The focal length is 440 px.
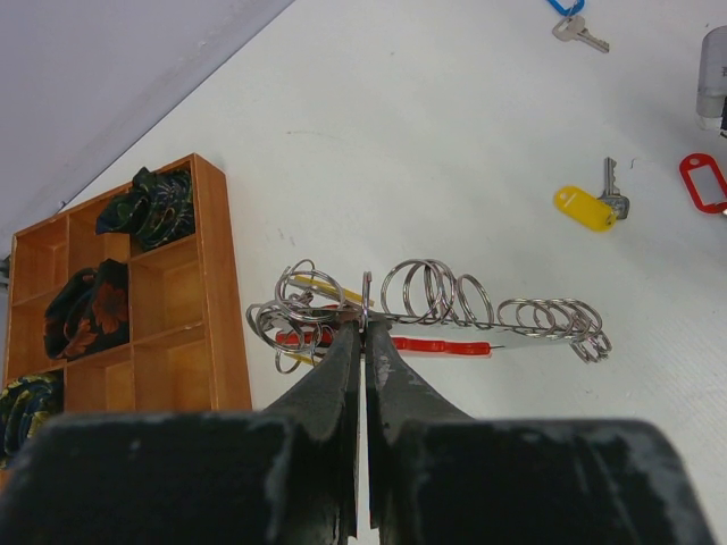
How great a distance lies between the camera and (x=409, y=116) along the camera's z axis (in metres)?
0.418

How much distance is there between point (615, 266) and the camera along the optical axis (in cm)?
32.6

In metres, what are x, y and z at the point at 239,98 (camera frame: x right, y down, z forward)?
(-0.149, -0.196, 0.499)

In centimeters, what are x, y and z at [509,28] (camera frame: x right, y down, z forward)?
(12.8, -22.4, 40.4)

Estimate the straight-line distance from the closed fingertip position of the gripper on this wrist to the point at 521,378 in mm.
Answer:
223

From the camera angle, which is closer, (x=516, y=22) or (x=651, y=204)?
(x=651, y=204)

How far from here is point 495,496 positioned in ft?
0.098

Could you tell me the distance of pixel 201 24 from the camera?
0.500m

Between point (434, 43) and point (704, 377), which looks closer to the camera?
point (704, 377)

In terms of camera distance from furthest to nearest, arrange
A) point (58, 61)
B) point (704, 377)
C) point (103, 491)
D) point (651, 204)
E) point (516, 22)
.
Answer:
point (58, 61)
point (516, 22)
point (651, 204)
point (704, 377)
point (103, 491)

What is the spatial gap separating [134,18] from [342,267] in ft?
1.140

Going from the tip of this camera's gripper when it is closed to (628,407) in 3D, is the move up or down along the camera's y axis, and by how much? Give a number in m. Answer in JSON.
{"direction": "down", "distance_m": 0.074}

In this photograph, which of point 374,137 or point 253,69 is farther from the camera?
point 253,69

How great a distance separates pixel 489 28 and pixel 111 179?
0.464 meters

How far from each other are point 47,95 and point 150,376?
0.327 metres

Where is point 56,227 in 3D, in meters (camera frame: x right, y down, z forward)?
(-0.353, -0.049, 0.492)

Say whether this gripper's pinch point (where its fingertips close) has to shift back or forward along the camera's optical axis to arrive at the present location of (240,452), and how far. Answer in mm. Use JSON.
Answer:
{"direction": "back", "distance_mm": 117}

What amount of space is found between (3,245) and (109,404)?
12.27 inches

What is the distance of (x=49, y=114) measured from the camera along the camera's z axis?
1.602 feet

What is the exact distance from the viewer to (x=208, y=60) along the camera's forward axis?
52.4cm

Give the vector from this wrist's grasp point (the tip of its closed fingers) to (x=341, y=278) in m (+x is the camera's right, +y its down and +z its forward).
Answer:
(-0.024, -0.013, 0.252)

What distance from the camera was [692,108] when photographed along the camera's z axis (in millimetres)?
334

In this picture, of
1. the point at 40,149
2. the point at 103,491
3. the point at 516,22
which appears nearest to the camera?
the point at 103,491

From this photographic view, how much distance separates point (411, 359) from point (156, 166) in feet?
1.246

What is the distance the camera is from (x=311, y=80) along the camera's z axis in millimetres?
469

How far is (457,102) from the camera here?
1.325ft

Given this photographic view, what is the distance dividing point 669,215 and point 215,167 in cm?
41.3
